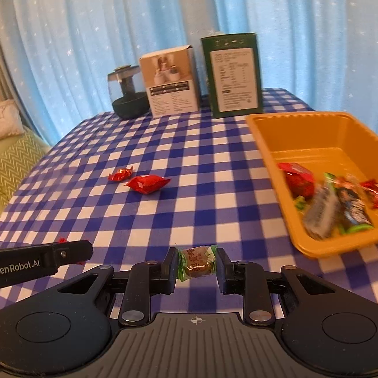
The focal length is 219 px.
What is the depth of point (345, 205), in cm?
22.6
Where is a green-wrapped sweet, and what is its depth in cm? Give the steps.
Position in the image: (196, 262)
Edges: (194, 247), (199, 277)
Apparent size = √((199 − 194)² + (277 − 247)²) = 30 px
True size ≈ 1.9 cm
Depth = focal length × true size ÷ apparent size = 219 × 1.9 ÷ 30 = 13.9 cm
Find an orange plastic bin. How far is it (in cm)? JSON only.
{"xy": [307, 137], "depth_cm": 34.0}
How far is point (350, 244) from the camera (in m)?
0.14
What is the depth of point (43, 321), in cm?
4.5
